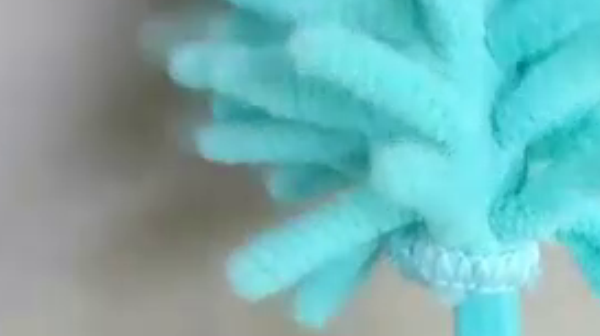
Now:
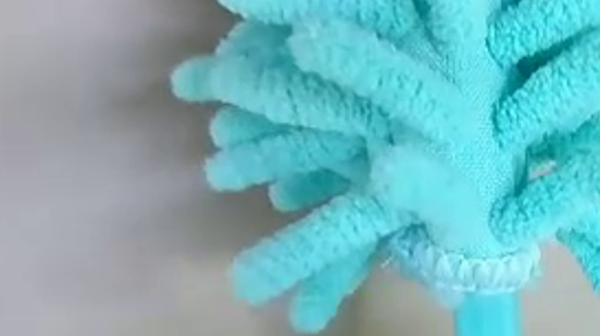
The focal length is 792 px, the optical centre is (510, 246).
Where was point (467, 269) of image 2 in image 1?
moved
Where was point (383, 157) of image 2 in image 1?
moved
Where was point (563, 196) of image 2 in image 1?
moved
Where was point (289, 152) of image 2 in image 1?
moved
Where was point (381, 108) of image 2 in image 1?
moved
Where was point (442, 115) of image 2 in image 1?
moved
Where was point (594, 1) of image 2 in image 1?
moved
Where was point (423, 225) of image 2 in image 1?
moved
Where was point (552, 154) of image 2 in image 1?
moved
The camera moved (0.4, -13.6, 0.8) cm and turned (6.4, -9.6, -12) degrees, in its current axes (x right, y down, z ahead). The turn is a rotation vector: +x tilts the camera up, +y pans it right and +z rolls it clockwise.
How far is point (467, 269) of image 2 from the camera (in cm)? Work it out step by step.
Same point in image 1: it moved, so can't triangulate
Depth ~ 10.9 cm
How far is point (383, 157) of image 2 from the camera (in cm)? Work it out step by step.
Same point in image 1: it moved, so can't triangulate
Depth ~ 9.9 cm
